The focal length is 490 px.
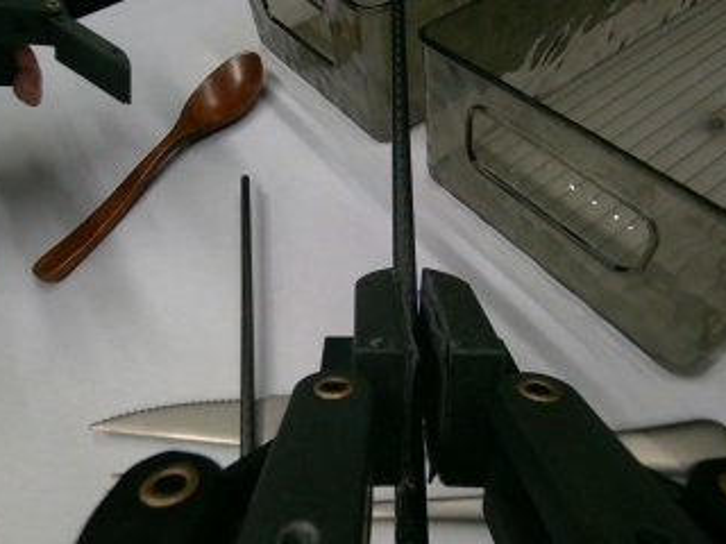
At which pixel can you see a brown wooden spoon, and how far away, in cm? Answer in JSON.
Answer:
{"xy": [150, 159], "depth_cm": 27.9}

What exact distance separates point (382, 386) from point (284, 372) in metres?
0.14

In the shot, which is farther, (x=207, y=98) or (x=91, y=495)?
(x=207, y=98)

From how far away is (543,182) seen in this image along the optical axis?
21.8 cm

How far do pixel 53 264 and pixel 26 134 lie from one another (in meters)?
0.14

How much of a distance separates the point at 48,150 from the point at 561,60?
0.32m

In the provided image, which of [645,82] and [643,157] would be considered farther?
[645,82]

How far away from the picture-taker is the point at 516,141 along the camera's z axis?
18.9cm

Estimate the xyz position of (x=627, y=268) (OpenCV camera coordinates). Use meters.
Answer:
(0.090, -0.001, 0.169)

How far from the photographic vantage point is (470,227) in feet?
0.76

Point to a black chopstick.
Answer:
[400,137]

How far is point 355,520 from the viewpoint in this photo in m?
0.05

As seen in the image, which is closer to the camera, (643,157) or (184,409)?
(184,409)

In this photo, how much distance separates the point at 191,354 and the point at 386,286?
0.15 metres

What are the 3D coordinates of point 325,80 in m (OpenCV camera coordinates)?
(-0.022, -0.112, 0.287)

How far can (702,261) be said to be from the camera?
0.14 meters

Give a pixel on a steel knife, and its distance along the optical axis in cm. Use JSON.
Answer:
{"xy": [184, 420], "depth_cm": 19.4}

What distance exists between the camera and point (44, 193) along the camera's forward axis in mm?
290

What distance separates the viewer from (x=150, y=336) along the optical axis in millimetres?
222

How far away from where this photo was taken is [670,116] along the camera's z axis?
0.26 m
